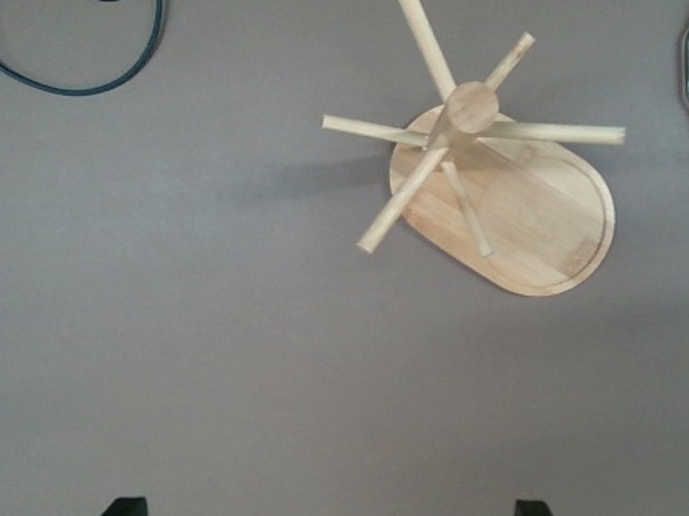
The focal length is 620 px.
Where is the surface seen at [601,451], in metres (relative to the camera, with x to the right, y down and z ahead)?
(0.254, 0.191, 0.587)

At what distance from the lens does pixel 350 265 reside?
592 millimetres

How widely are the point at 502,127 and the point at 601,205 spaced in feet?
0.834

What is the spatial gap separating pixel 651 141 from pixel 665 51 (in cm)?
8.0

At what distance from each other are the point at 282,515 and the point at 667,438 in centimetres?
39.1

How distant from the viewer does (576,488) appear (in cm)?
59.1

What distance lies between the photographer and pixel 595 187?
0.565 metres

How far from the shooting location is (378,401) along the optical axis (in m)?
0.599

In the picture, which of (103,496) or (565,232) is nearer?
(565,232)

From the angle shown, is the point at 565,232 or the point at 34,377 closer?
the point at 565,232

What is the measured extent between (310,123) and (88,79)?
0.696 feet

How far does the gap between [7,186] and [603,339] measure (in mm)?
591

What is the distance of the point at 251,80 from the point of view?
588 millimetres

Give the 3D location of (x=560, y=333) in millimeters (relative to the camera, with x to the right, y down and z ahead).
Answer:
(207, 72, 582)

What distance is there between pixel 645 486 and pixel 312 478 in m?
0.331

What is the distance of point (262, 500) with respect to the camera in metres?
0.615

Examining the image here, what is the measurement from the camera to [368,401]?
1.968 feet

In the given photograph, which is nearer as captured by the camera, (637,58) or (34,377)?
(637,58)

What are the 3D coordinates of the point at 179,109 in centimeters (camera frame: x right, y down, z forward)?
(-15.3, -13.7, 59.4)

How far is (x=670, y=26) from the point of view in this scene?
55.7 centimetres

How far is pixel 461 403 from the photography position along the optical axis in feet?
1.948
